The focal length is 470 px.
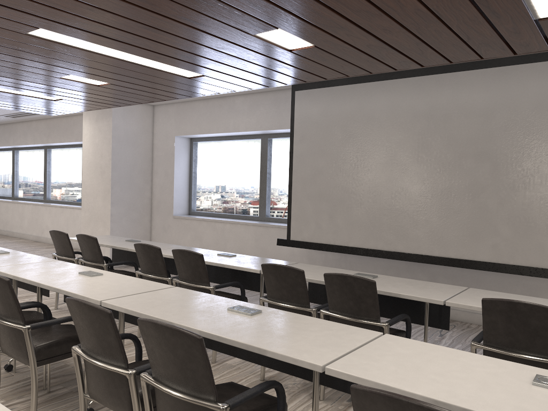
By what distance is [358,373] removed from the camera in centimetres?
180

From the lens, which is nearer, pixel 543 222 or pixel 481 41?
pixel 481 41

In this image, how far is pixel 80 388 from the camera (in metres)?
2.42

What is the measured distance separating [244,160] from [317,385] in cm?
607

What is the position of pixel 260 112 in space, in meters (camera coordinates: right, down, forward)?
(-0.20, -1.43, 7.27)

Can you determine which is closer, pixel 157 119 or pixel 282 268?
pixel 282 268

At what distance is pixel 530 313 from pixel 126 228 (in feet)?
23.7

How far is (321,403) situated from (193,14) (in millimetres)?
2650

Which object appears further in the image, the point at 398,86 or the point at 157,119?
the point at 157,119

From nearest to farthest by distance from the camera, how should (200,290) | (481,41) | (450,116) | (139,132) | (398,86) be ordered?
1. (481,41)
2. (200,290)
3. (450,116)
4. (398,86)
5. (139,132)

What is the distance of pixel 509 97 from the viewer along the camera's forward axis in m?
4.60

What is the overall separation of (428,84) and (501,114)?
0.82 meters

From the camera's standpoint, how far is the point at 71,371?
3702mm

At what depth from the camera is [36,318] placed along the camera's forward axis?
3.38 m

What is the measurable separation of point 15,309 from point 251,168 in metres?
5.47

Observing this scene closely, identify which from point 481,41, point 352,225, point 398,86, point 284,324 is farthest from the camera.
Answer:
point 352,225

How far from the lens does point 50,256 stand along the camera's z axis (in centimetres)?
932

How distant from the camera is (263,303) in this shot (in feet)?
11.7

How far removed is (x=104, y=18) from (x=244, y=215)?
209 inches

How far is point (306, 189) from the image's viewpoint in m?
6.02

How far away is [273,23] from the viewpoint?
2.85 meters

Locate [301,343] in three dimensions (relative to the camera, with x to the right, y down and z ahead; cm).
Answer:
(12, 62, 213)

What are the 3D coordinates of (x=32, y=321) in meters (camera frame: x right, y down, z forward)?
(-1.69, 0.81, 3.32)
